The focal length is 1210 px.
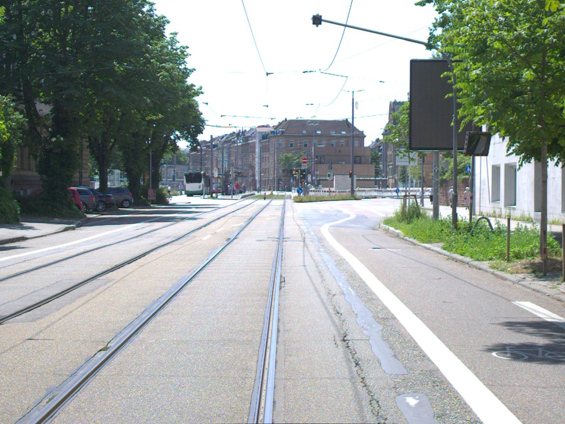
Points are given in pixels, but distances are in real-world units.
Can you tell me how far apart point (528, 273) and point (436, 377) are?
40.4 ft

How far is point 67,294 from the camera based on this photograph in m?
17.5

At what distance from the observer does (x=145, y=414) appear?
822cm

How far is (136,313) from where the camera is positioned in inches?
581

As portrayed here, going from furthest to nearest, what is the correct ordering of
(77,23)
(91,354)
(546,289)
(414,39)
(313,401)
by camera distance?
(77,23)
(414,39)
(546,289)
(91,354)
(313,401)

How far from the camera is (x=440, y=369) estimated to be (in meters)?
10.4

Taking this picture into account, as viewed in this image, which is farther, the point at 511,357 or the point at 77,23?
the point at 77,23

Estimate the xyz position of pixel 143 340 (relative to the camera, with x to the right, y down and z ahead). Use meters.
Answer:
(-1.43, 1.32, 12.51)

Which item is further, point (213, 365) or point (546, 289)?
point (546, 289)

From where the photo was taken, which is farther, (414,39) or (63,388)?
(414,39)

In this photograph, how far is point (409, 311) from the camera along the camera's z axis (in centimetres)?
1500

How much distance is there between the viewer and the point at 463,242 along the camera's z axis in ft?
98.5

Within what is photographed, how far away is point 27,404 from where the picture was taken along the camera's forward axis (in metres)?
8.65

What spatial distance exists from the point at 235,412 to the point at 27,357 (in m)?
3.14

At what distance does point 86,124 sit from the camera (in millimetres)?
60366

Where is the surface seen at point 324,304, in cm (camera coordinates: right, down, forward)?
(55, 121, 1591)

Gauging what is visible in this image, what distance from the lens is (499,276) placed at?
2193 centimetres

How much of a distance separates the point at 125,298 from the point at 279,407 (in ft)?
28.0

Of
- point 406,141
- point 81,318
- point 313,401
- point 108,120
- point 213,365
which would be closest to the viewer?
point 313,401

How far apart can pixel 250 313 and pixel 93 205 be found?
50938mm

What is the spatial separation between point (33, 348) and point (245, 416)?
12.8 feet

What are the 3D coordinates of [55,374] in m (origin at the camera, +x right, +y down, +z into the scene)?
(-1.87, 1.33, 10.01)

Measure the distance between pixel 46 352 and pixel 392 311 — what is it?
5.24m
